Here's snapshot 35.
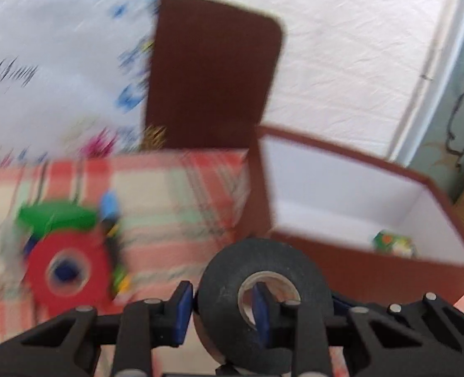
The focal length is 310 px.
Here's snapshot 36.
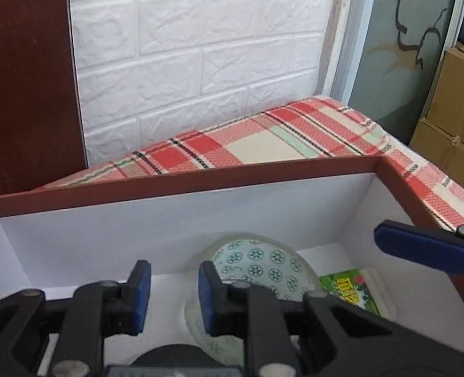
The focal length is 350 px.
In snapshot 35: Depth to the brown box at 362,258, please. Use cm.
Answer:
22 cm
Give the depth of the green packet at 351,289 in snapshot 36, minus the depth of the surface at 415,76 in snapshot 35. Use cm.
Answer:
-40 cm
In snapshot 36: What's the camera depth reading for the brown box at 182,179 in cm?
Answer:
20 cm
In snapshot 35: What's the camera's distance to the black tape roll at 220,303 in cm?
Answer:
13 cm
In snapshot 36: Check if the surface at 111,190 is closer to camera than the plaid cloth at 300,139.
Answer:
yes
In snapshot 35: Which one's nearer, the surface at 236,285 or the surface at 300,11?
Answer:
the surface at 236,285
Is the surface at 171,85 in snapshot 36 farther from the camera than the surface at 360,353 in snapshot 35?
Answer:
yes
